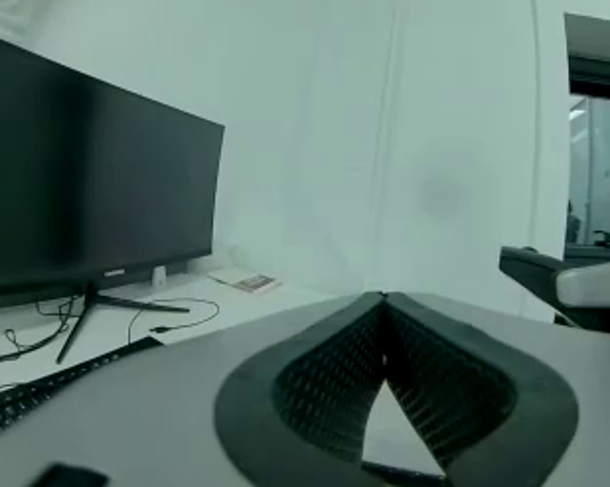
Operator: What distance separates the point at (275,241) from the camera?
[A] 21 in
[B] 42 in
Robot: B
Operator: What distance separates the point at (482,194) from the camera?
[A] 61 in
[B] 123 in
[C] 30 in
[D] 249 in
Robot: C
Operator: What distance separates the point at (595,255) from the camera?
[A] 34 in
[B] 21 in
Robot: A
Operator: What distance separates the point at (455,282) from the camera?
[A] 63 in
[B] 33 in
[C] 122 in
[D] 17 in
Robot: B
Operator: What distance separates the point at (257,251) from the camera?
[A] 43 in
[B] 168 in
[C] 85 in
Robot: A
